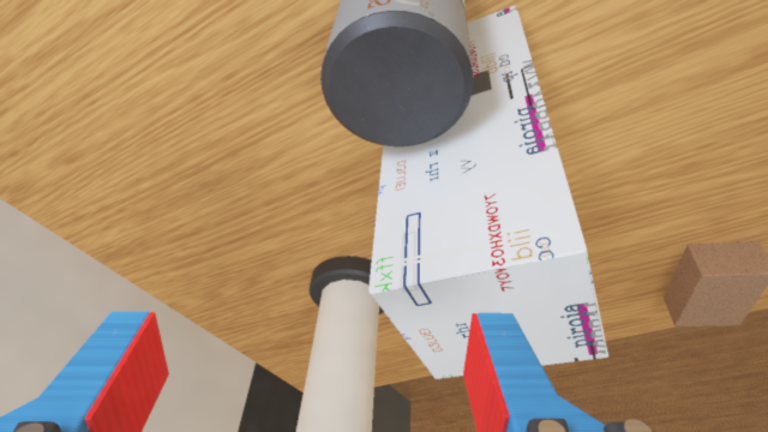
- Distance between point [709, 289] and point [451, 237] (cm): 36cm
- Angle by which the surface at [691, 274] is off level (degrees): 90 deg
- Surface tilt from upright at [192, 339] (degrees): 0 deg
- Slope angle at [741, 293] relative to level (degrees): 0 deg
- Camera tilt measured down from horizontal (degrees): 43 deg
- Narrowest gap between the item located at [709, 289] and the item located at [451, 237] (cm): 22cm
